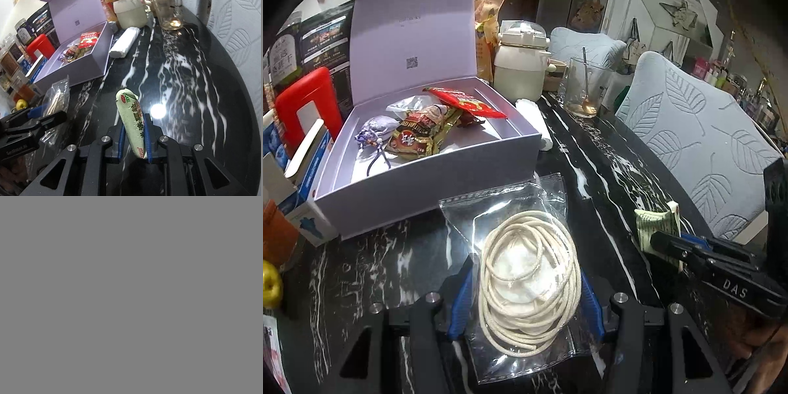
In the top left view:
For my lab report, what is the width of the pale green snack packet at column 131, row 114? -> 1.8 cm, roughly.
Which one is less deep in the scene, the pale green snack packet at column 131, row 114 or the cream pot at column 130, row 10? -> It's the pale green snack packet.
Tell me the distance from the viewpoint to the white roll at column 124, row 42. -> 26.4 cm or so.
